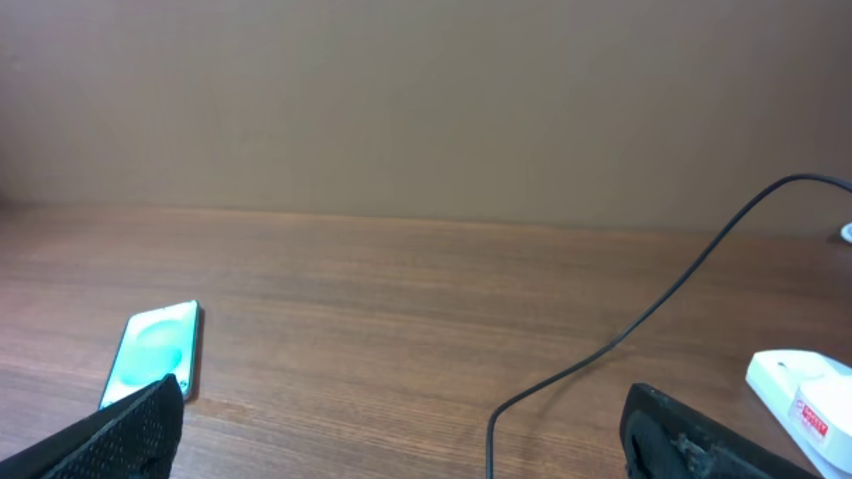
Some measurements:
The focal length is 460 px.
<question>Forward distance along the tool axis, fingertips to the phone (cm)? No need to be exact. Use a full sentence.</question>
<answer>Along the tool axis, the phone sits beyond the tool tip by 26 cm.</answer>
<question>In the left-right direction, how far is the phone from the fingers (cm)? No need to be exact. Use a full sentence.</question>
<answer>The lateral move that lines the hand up with the phone is 22 cm to the left.</answer>
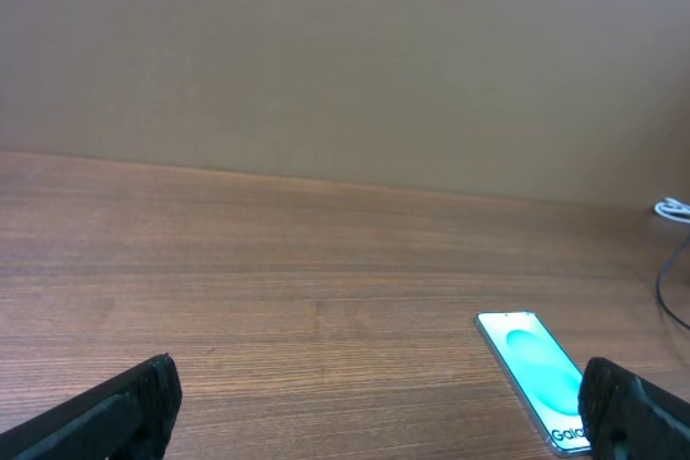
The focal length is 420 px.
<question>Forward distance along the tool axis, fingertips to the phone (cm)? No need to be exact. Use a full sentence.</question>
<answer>Along the tool axis, the phone sits beyond the tool tip by 20 cm.</answer>
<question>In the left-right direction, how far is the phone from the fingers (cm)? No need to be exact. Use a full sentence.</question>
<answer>The lateral move that lines the hand up with the phone is 13 cm to the right.</answer>
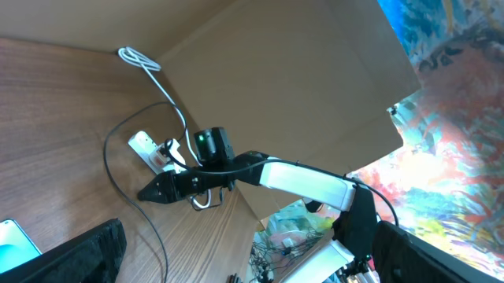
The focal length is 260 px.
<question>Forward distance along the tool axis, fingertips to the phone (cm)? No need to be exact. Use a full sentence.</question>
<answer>Along the tool axis, the phone sits beyond the tool tip by 16 cm.</answer>
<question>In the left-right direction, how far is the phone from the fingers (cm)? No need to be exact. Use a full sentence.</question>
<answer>The lateral move that lines the hand up with the phone is 30 cm to the left.</answer>
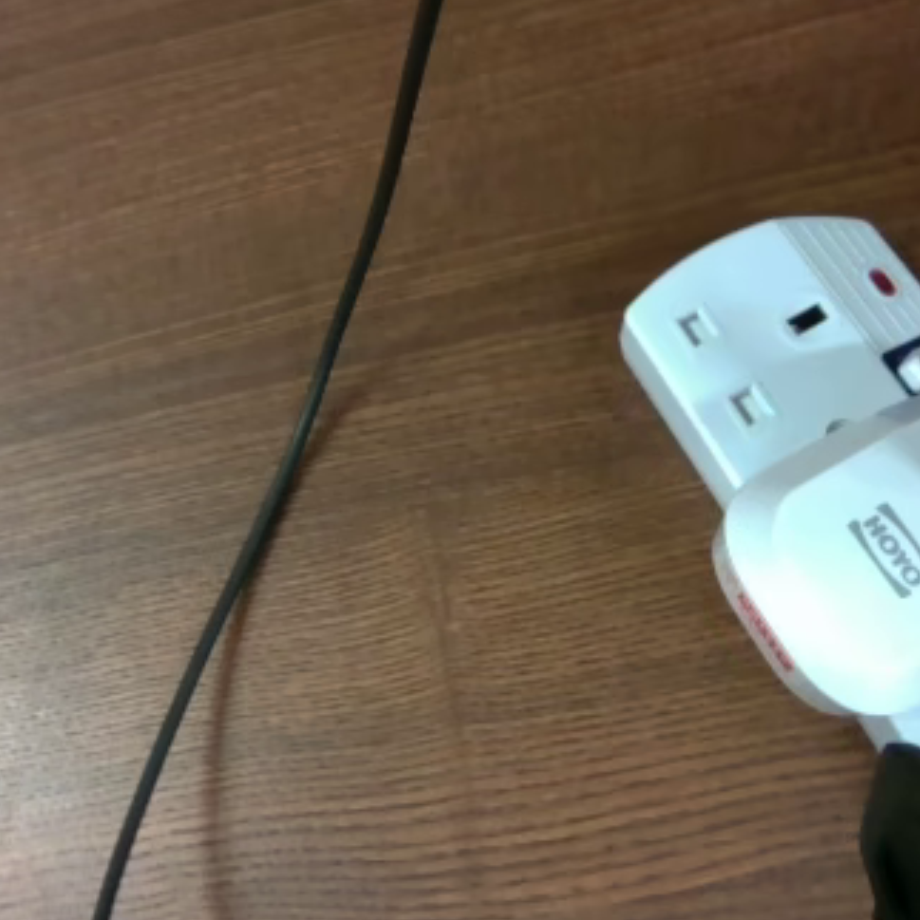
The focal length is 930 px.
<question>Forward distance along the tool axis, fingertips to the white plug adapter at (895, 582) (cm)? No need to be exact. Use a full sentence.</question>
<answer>Along the tool axis, the white plug adapter at (895, 582) sits beyond the tool tip by 7 cm.</answer>
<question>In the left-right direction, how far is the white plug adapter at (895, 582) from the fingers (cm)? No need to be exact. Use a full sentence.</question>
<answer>The lateral move that lines the hand up with the white plug adapter at (895, 582) is 8 cm to the right.</answer>
